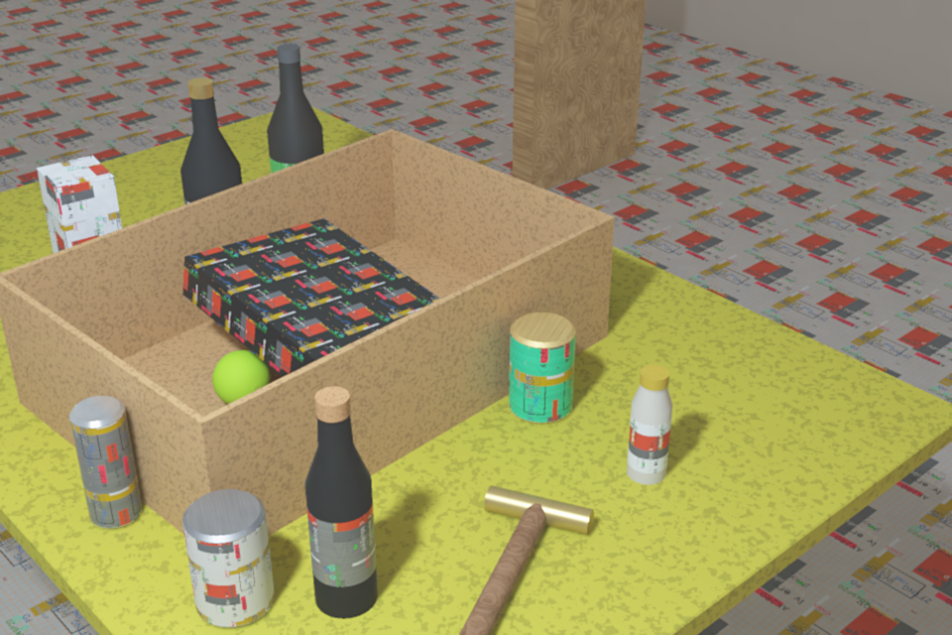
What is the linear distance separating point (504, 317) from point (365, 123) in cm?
270.3

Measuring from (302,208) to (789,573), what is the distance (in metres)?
1.12

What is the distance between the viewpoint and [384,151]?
1.75m

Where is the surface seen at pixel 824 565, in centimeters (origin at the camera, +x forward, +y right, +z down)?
(223.9, 62.2, 44.2)

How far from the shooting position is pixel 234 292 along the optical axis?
142.0cm

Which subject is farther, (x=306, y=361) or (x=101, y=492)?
(x=306, y=361)

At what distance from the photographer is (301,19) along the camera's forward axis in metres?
4.97

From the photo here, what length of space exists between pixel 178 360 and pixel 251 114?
267.0 cm

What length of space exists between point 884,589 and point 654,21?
10.356 ft

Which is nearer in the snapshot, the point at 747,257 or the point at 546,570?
the point at 546,570

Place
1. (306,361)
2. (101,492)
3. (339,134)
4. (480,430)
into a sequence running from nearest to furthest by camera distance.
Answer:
(101,492) → (306,361) → (480,430) → (339,134)

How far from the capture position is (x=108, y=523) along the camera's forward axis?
127.5cm

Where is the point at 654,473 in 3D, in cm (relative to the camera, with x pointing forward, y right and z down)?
(134.0, 19.0, 16.7)

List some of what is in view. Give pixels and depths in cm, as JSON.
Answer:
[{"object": "hammer", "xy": [520, 547], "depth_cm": 122.3}]

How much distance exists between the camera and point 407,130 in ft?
13.06

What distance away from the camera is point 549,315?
1.44m

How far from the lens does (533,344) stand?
1387 mm

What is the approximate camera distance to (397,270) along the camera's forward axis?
4.993 feet
